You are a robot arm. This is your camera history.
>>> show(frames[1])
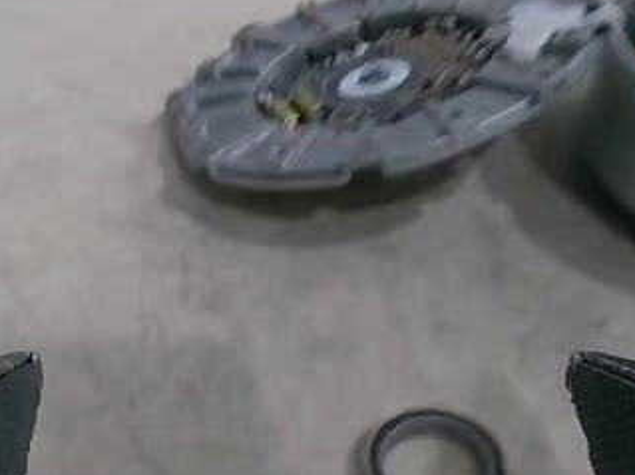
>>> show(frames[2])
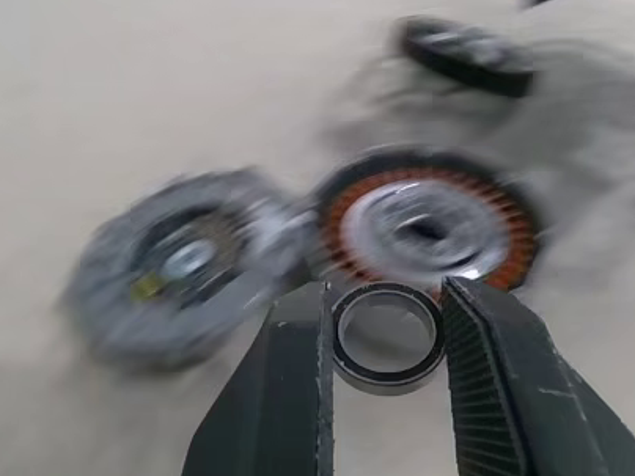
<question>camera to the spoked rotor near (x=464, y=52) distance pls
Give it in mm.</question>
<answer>321</answer>
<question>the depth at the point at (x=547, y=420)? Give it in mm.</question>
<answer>63</answer>
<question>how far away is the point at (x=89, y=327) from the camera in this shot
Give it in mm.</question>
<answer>221</answer>
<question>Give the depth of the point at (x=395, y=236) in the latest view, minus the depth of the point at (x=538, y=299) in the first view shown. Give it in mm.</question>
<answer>88</answer>
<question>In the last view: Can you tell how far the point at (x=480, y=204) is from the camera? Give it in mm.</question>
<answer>243</answer>
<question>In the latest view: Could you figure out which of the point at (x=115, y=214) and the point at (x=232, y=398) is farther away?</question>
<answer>point at (x=115, y=214)</answer>
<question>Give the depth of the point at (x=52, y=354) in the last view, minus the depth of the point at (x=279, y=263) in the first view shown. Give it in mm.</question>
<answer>65</answer>
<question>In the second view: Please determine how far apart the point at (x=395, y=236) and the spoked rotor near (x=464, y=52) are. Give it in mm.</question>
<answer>139</answer>
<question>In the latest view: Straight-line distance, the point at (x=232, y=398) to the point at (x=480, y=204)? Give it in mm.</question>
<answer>189</answer>
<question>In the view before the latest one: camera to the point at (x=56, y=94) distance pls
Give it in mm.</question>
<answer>197</answer>
